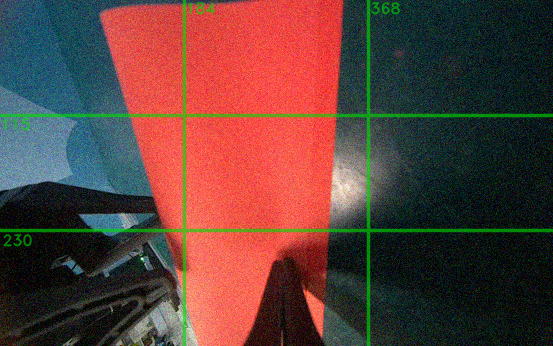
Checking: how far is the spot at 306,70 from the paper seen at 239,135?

0.033 metres

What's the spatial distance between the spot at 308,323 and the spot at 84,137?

0.661 metres

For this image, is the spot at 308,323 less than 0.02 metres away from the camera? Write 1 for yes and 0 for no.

0

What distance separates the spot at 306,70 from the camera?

0.057 metres

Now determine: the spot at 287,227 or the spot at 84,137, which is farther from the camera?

The spot at 84,137

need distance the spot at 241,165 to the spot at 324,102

0.040 metres

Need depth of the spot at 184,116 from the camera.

0.079 metres

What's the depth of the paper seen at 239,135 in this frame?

0.073 metres

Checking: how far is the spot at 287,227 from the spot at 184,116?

0.060 metres

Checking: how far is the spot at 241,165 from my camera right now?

0.079 metres

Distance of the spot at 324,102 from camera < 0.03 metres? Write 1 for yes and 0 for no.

0

